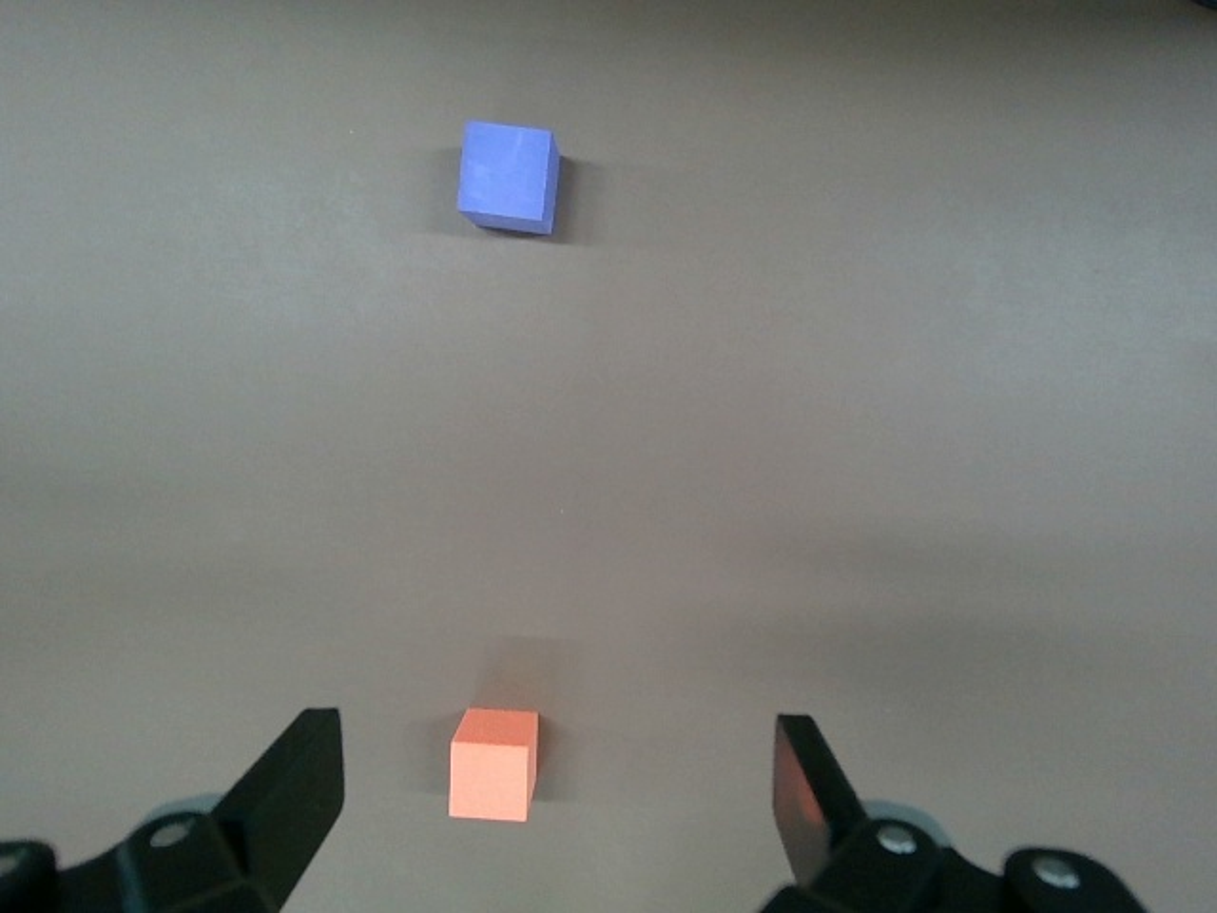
A scanner reads this picture one horizontal line at a time, beginning with the top line. Which of the orange block at pixel column 497, row 740 or the blue block at pixel column 508, row 162 does it reach first? Answer: the blue block
If the photo were read like a map with north at the top, which of the orange block at pixel column 497, row 740 or the blue block at pixel column 508, row 162 would be further south? Answer: the orange block
